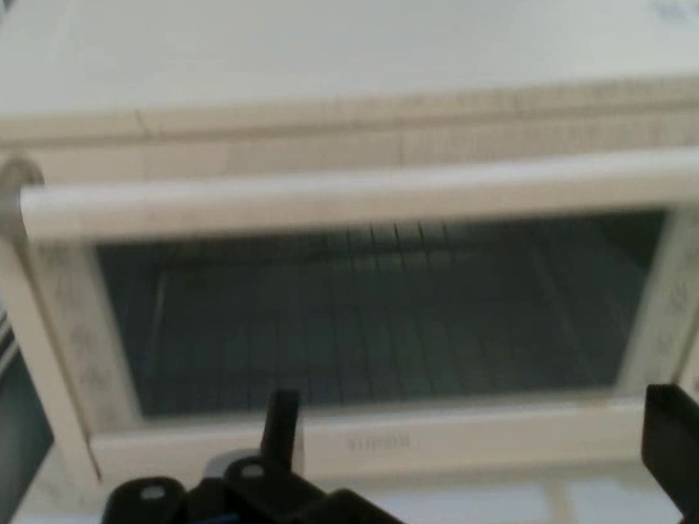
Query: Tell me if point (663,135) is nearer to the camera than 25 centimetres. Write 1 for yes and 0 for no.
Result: 0
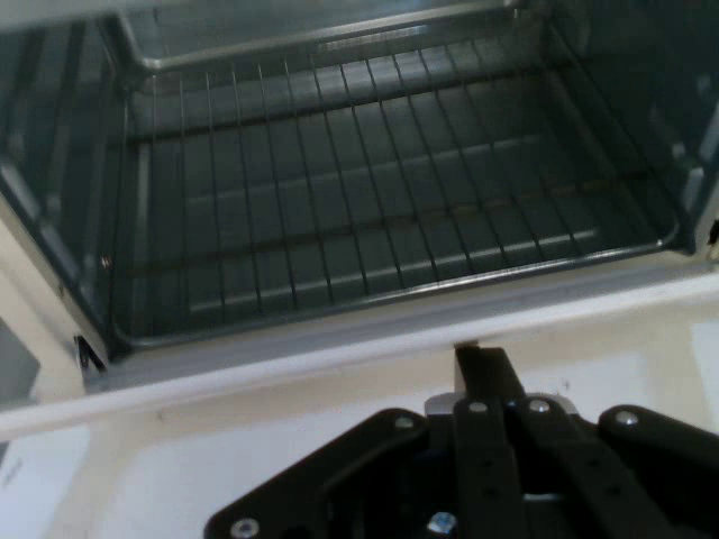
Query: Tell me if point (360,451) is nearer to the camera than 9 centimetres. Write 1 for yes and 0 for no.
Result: 0
